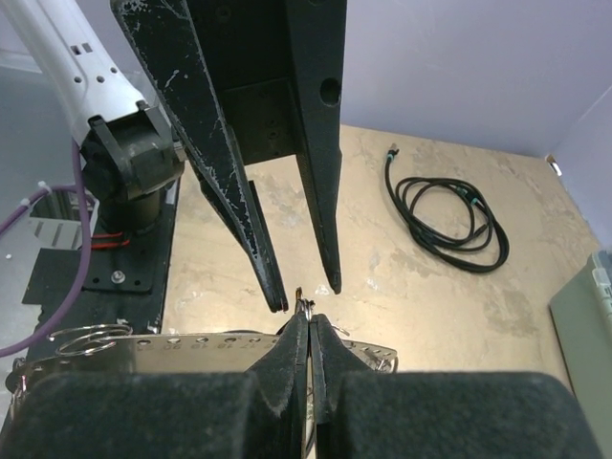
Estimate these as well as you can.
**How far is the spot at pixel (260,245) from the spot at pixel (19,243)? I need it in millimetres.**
398

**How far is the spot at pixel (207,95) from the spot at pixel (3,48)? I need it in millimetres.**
656

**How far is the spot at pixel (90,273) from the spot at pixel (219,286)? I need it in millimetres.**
134

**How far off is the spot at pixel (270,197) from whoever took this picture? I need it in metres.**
0.581

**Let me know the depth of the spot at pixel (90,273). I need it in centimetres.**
43.5

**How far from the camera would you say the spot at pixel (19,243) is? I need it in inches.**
17.3

